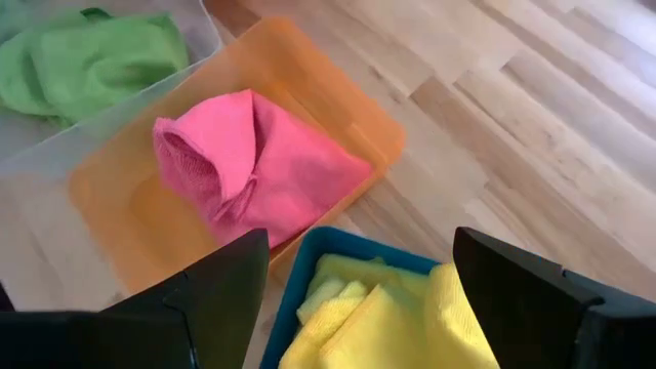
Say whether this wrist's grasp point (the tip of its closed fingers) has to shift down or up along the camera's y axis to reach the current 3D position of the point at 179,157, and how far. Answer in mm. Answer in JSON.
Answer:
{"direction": "up", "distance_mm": 42}

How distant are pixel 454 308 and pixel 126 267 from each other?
0.271 metres

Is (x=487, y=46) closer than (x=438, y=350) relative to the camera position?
No

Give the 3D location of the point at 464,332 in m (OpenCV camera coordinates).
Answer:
(0.077, 0.087, 0.196)

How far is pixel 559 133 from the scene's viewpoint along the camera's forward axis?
334 millimetres

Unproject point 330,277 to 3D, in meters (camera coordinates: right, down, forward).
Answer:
(-0.003, 0.079, 0.290)

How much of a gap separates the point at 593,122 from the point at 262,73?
34.6 cm

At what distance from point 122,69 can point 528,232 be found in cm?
42.6

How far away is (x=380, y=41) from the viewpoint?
38.1 cm

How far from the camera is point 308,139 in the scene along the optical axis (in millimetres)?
332

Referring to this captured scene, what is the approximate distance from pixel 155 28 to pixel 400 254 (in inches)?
13.24

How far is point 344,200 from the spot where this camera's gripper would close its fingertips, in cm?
19.8

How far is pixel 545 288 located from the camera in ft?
0.222

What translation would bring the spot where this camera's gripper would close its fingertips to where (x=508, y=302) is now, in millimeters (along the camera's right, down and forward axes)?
(31, 9, -30)

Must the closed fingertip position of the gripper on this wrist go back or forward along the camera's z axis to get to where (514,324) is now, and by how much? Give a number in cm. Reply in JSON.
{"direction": "back", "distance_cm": 3.2}

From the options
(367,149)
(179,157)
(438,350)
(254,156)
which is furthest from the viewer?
(367,149)

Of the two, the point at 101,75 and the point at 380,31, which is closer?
the point at 101,75

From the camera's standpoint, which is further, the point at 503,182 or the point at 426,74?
the point at 426,74

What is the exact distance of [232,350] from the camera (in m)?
0.078

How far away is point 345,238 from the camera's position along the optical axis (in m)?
0.273

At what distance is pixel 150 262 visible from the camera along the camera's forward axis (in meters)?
0.332

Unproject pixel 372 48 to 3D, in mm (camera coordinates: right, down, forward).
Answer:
(44, -157, 380)

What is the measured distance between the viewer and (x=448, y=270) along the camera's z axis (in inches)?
9.16

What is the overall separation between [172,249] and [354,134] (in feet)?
0.728

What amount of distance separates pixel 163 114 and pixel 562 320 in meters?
0.341

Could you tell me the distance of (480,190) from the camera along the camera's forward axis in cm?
32.8

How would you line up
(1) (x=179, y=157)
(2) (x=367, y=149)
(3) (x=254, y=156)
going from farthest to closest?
(2) (x=367, y=149), (3) (x=254, y=156), (1) (x=179, y=157)
